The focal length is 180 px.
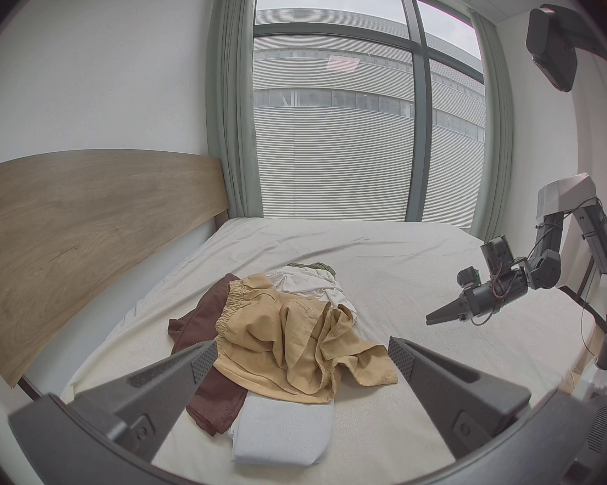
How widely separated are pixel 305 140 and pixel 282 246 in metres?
0.947

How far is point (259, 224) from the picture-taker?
1226 millimetres

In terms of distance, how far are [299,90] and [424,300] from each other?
158.8 centimetres

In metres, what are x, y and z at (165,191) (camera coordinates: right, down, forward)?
(-0.584, -0.221, 0.649)

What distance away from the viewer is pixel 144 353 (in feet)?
0.944

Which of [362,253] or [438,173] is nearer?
[362,253]

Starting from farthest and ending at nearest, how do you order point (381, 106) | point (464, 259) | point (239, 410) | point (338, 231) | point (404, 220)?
point (404, 220)
point (381, 106)
point (338, 231)
point (464, 259)
point (239, 410)

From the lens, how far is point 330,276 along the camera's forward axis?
0.598 m

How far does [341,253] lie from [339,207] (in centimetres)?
79.3

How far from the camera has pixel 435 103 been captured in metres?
1.153

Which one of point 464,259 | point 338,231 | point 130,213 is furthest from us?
point 338,231

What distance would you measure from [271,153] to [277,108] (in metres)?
0.366

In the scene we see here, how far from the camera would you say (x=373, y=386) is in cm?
27.9

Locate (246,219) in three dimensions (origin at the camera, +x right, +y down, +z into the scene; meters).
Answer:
(-0.426, -0.178, 1.341)

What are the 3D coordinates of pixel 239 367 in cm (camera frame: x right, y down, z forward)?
(-11.2, 21.8, 26.8)

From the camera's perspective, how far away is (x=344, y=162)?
141.2 cm

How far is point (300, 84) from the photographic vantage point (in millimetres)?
1178

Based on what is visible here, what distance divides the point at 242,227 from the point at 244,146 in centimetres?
57.7

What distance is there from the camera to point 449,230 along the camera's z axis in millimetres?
1256

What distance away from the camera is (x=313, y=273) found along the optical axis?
0.580 m

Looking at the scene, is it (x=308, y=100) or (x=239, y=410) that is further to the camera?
(x=308, y=100)

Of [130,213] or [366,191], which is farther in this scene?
[366,191]

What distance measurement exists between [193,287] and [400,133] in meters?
1.798
